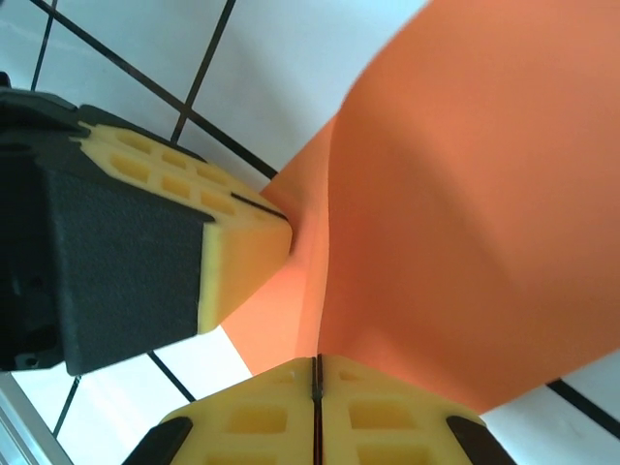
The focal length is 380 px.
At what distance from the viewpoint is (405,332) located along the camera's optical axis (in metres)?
0.115

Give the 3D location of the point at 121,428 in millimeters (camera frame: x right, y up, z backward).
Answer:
(-91, -93, -184)

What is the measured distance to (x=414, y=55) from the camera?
107 mm

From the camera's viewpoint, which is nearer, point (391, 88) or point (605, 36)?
point (605, 36)

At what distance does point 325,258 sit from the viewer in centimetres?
12.5

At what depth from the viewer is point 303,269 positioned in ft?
0.425

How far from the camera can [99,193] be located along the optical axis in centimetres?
7.9

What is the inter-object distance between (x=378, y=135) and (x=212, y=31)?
0.075m

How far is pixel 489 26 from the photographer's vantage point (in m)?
0.098

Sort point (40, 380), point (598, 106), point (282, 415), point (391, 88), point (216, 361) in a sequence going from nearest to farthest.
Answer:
1. point (282, 415)
2. point (598, 106)
3. point (391, 88)
4. point (216, 361)
5. point (40, 380)

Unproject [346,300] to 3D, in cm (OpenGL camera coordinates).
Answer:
(1.2, -2.1, -12.3)

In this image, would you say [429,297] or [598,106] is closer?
[598,106]

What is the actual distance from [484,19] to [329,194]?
0.063 metres

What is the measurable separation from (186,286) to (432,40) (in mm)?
93

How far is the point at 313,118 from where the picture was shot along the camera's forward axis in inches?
4.84

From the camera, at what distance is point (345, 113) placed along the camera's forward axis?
0.118 m

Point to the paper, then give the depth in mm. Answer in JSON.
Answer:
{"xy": [465, 212], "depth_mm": 104}

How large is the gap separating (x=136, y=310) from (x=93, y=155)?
1.53 inches
